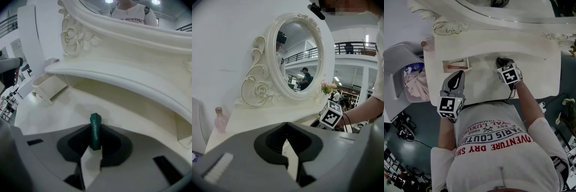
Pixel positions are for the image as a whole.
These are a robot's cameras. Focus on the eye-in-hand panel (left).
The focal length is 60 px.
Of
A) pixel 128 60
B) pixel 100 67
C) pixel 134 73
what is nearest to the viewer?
pixel 134 73

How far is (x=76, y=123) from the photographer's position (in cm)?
11.5

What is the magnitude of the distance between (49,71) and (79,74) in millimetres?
143

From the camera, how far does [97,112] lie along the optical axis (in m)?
0.131

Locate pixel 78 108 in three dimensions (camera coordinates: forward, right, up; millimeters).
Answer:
(144, -47, -32)

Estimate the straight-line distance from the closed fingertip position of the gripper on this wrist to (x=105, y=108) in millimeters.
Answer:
48

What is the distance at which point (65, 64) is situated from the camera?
0.147 meters

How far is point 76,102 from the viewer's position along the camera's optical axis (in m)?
0.158

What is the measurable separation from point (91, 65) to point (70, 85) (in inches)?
5.13

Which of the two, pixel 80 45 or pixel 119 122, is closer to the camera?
pixel 119 122

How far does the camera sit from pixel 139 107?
0.418ft

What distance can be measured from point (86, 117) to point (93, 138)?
48 mm

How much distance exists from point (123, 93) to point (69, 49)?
0.947ft

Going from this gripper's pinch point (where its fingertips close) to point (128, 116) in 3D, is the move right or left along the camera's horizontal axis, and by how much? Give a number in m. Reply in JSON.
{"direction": "right", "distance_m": 0.082}

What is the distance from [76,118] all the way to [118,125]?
95 mm

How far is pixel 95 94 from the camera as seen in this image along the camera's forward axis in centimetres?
17.4

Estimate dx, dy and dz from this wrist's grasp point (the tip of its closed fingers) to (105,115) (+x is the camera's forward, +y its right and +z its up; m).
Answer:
(0.019, 0.028, 0.009)

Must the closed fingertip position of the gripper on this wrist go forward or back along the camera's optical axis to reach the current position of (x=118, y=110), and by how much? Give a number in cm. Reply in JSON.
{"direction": "forward", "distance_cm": 2.3}

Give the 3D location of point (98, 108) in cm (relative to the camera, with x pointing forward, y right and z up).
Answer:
(13.8, 0.7, -3.2)

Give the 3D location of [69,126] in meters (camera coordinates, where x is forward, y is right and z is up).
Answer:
(0.111, -0.058, -0.067)

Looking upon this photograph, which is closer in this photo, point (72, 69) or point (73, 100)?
point (72, 69)

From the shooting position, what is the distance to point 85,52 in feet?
0.594

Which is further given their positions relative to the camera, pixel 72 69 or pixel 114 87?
pixel 114 87

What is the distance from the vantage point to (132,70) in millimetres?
80

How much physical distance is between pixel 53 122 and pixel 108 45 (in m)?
0.254

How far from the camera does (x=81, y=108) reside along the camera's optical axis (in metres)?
0.142

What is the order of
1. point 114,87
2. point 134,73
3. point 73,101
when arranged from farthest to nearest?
point 114,87, point 73,101, point 134,73
